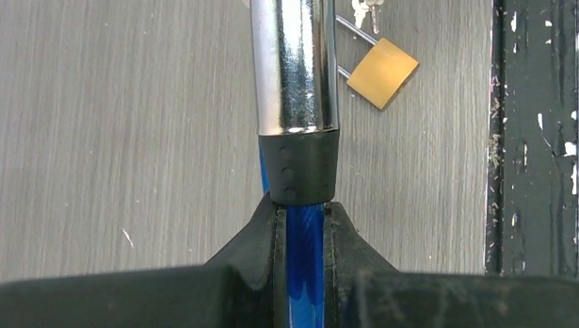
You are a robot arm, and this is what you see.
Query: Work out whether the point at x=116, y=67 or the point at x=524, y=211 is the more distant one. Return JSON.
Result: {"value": "point at x=116, y=67"}
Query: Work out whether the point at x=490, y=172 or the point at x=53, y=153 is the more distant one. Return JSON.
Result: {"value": "point at x=53, y=153"}
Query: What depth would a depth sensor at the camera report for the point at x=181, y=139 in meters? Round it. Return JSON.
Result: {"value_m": 0.46}
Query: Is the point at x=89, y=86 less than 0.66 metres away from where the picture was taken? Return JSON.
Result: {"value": true}
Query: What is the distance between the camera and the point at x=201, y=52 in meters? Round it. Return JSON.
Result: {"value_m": 0.46}
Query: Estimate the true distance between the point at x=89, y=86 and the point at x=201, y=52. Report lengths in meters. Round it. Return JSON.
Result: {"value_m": 0.15}
